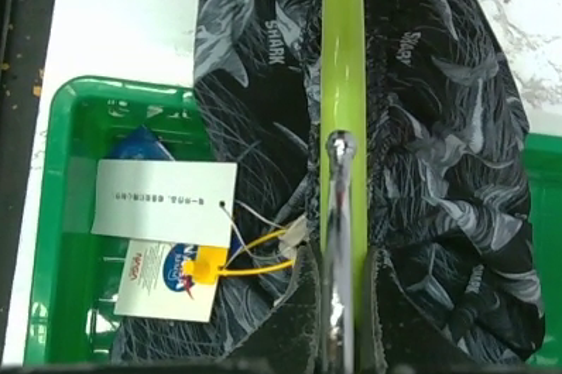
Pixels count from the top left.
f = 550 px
Q: The paper tag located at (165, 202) wider than 3 centimeters? Write 1 for yes and 0 for no.
A: 1
Q: With the wrist camera held in place, toward which side should the paper tag be moved to centre it horizontally in the image?
A: right
